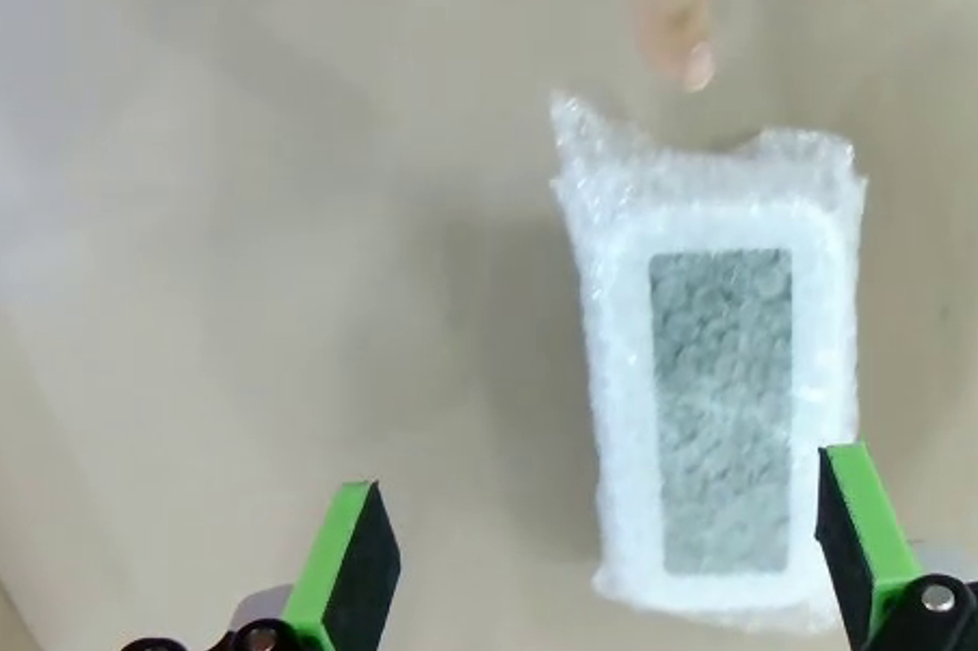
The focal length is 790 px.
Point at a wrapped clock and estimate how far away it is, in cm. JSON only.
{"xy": [715, 401], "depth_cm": 22.7}
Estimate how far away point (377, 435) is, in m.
0.303
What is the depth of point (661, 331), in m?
0.223
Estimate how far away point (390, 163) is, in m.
0.277
